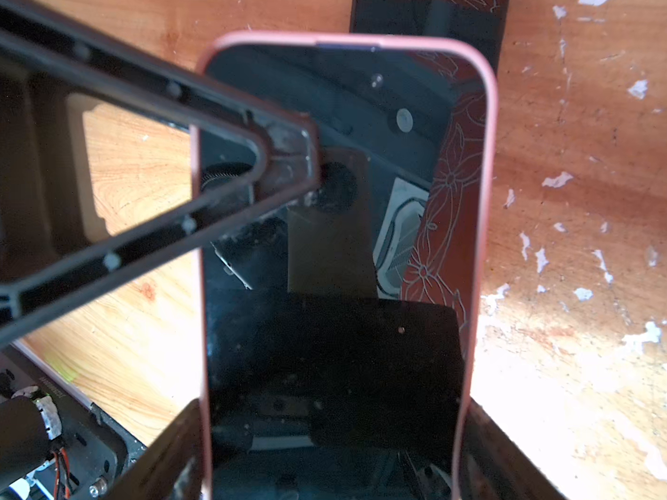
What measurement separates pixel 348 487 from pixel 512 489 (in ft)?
0.16

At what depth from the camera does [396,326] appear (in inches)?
3.62

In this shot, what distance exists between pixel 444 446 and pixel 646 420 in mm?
119

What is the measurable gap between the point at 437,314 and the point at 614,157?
0.12 metres

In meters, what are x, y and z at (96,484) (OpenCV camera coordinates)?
(-0.201, 0.185, 0.278)

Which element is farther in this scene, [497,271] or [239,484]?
[497,271]

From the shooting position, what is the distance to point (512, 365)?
161mm

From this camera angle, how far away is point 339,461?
9.7cm

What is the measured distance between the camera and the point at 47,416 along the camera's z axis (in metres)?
0.29

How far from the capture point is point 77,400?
0.984 feet

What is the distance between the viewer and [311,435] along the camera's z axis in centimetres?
9.6

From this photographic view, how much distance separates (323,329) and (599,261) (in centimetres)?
13.6

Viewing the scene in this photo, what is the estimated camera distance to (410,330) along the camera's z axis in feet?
0.30

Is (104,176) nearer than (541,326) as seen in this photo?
No

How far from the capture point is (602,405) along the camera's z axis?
14.9 centimetres

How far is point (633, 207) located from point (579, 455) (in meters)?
0.11

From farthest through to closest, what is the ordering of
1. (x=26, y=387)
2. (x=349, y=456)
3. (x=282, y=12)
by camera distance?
(x=26, y=387) > (x=282, y=12) > (x=349, y=456)

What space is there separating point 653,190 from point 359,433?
154 millimetres

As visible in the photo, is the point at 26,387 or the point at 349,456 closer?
the point at 349,456

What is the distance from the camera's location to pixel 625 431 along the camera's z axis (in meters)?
0.15

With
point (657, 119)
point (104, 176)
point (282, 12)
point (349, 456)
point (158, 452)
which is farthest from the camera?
point (104, 176)

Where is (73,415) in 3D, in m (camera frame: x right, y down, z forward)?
(-0.230, 0.136, 0.286)

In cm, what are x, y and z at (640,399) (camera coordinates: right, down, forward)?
(13.7, 6.2, 14.4)
